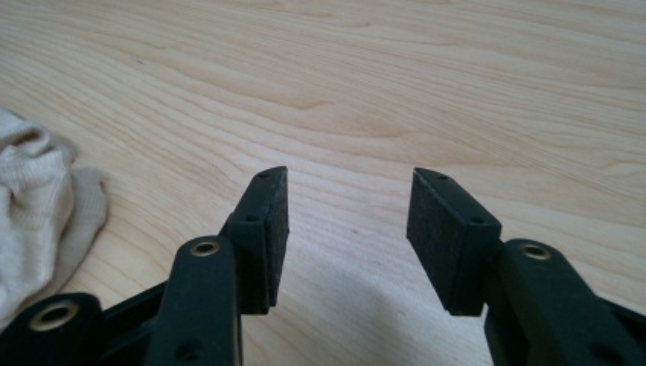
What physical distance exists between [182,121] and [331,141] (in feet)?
0.288

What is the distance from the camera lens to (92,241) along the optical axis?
0.472 ft

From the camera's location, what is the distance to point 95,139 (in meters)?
0.184

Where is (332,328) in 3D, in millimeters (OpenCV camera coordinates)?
(4, 53, 119)

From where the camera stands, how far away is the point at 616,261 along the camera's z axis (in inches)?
5.17

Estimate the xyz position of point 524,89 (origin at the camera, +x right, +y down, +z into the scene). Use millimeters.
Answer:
(123, -57, 199)

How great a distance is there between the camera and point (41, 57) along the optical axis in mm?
239

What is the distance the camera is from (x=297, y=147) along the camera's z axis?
174mm

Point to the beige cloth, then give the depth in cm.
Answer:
(38,206), 14.6 cm

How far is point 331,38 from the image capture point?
0.788 feet

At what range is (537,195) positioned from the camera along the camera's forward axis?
0.151m

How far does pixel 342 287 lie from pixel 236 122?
0.363 ft

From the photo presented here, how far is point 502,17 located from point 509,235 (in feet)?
0.645

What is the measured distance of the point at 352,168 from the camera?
0.165m

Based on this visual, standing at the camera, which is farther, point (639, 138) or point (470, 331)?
point (639, 138)

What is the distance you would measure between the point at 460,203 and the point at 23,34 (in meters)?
0.345

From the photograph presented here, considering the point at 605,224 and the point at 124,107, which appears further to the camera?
the point at 124,107

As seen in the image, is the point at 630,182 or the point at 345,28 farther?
the point at 345,28
